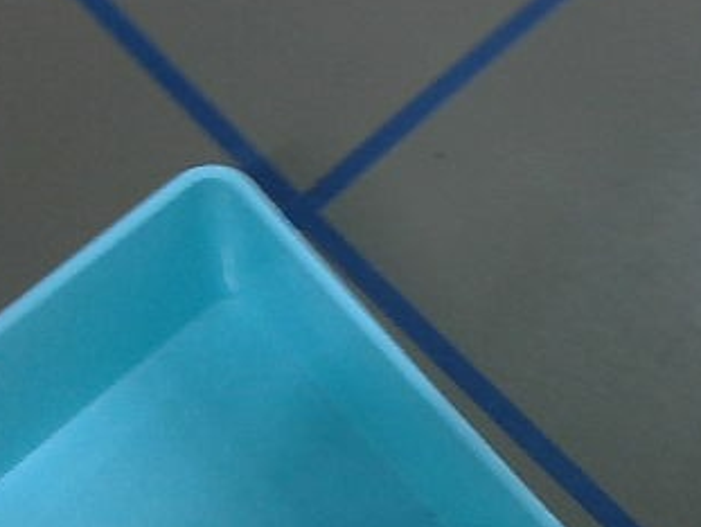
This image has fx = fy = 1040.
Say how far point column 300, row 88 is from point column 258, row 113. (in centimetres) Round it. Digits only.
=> 2
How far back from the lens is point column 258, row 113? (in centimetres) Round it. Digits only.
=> 43
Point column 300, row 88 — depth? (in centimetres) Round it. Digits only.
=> 44
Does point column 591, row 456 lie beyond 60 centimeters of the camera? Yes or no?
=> No.
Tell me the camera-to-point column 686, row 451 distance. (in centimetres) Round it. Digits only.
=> 40
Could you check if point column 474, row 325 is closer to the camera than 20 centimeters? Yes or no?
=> No.
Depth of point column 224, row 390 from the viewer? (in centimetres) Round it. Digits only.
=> 40
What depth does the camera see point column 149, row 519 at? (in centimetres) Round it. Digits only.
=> 38
